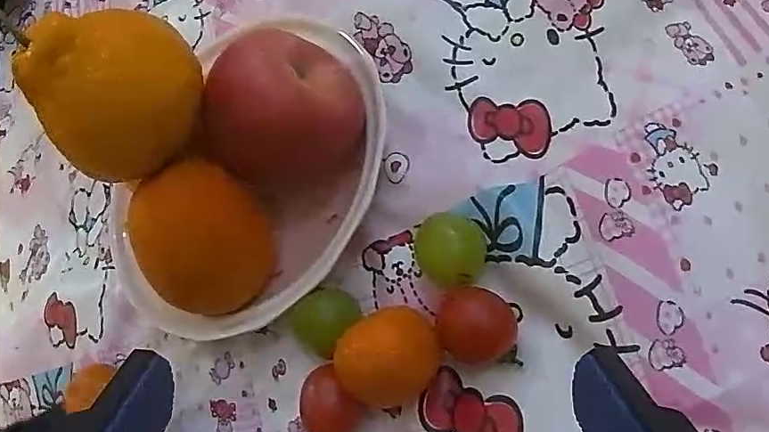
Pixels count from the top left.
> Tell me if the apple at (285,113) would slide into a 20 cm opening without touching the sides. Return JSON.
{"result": true}
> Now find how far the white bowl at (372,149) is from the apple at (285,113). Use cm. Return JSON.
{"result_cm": 4.7}
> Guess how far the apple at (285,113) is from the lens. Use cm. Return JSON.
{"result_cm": 24.5}
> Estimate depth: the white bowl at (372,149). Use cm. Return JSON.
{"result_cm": 26.6}
